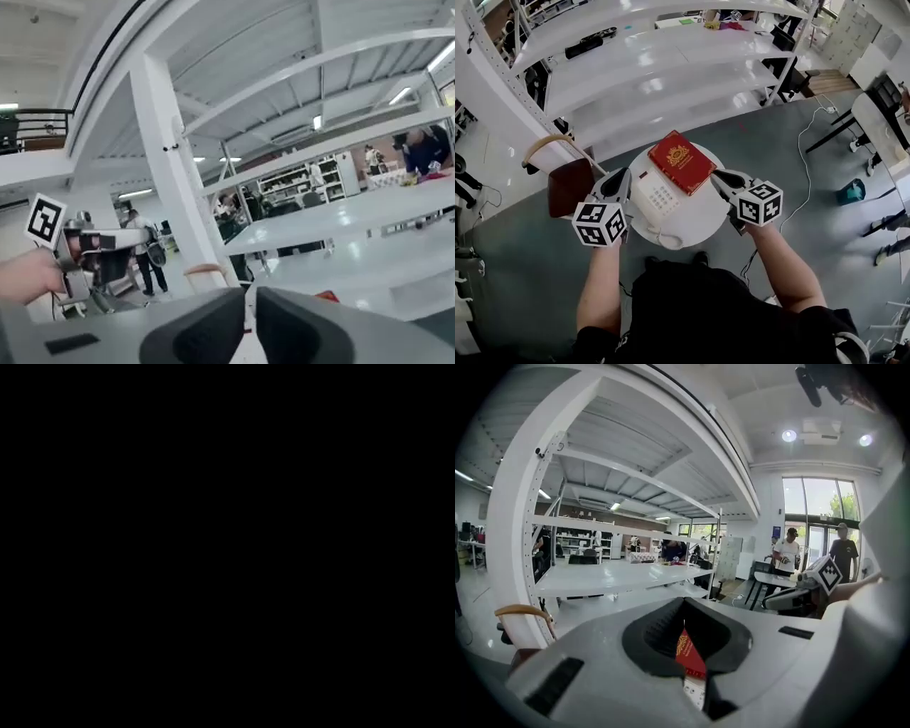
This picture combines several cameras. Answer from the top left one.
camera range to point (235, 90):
2.568 m
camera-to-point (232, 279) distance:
1.102 m
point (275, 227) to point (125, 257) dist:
1.059 m
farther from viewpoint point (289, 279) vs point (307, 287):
point (289, 279)
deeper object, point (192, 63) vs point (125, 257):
point (192, 63)
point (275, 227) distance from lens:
1.151 m
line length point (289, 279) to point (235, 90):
2.689 m
